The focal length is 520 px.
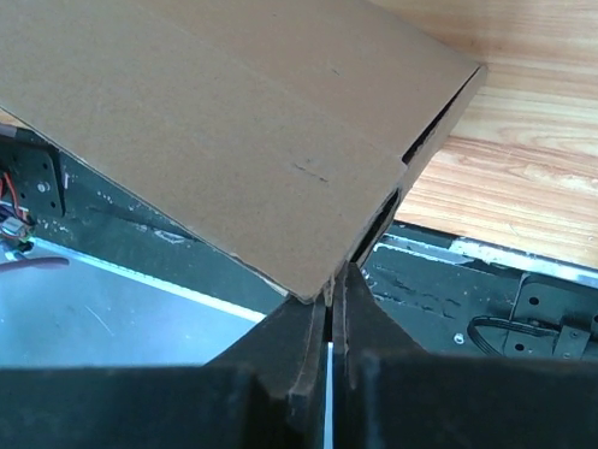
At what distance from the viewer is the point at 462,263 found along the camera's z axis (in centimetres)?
35.3

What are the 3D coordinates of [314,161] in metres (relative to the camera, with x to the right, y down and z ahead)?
(0.005, -0.019, 0.152)

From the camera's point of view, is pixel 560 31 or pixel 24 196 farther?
pixel 24 196

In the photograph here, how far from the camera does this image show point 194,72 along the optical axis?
0.538ft

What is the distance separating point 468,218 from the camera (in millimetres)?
338

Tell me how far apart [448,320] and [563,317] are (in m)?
0.079

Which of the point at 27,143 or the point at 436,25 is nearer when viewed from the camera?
the point at 436,25

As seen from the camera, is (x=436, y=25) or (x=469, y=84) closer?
(x=469, y=84)

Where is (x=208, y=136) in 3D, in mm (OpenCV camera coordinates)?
(-26, -26, 152)

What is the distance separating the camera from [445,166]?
1.083 ft

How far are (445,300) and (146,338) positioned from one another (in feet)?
1.070

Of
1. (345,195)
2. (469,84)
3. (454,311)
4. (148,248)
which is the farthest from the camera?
(148,248)

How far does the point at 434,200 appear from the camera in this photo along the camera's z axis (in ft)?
1.128

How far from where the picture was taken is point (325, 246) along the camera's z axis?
13.6cm

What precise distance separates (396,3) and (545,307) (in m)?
0.217

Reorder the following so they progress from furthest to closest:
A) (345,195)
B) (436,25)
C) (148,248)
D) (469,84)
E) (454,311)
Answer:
(148,248) → (454,311) → (436,25) → (469,84) → (345,195)

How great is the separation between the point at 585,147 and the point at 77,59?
0.266 meters

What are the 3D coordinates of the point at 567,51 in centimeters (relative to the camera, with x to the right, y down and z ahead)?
(14.7, -9.5, 26.9)

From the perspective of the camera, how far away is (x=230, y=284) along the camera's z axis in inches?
18.05

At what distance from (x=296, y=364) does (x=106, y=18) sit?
0.143 m

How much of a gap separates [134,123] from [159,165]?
17mm

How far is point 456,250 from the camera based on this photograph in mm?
352

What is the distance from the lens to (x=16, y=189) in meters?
0.529
